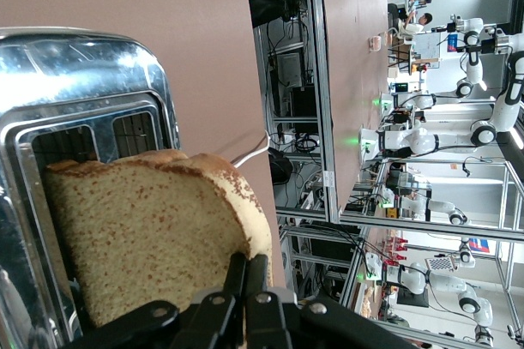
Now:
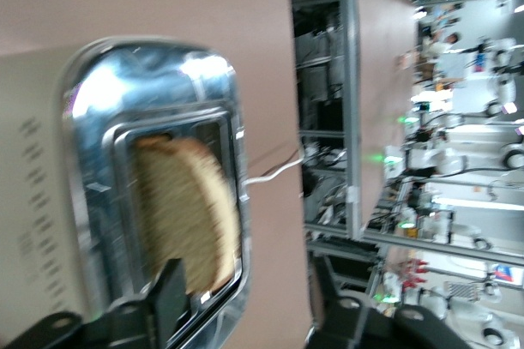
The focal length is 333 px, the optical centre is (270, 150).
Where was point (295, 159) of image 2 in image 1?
[261, 147]
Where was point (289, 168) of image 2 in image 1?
[255, 156]
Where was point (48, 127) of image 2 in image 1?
out of view
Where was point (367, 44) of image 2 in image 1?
[336, 27]
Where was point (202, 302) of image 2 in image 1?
hidden
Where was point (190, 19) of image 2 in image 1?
[134, 8]
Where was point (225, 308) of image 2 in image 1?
hidden
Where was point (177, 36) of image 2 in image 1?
[120, 26]
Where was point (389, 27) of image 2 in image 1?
[359, 10]
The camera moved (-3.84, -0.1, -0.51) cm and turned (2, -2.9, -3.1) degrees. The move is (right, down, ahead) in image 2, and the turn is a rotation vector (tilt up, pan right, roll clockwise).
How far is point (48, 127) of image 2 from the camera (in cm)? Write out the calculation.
In image 1: out of view, so can't triangulate
Estimated depth ≈ 16.1 cm
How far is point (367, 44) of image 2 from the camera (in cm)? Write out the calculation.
In image 1: (336, 27)
Lens distortion: small
With the camera's turn undone = (336, 27) rotated by (-2, 2.9, 3.1) degrees = (359, 43)
Parallax in x = 359 - 367 = -8 px, too small to triangulate
Estimated depth ≈ 141.3 cm
